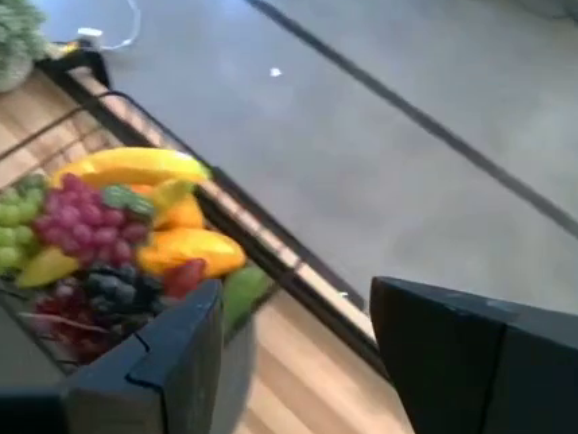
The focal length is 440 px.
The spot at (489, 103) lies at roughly 203.3 cm from the camera.
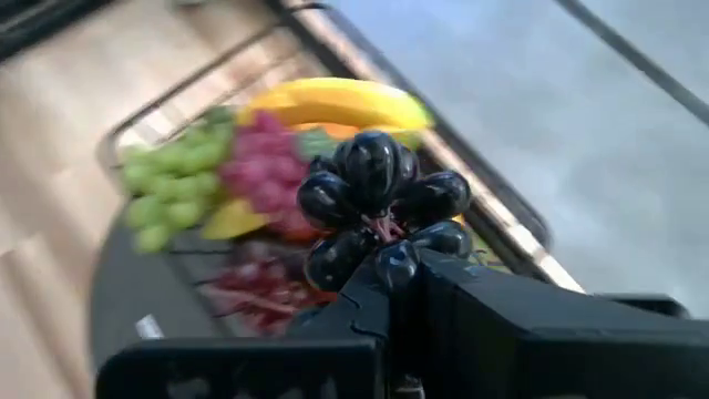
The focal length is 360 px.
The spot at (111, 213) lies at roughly 38.5 cm from the camera.
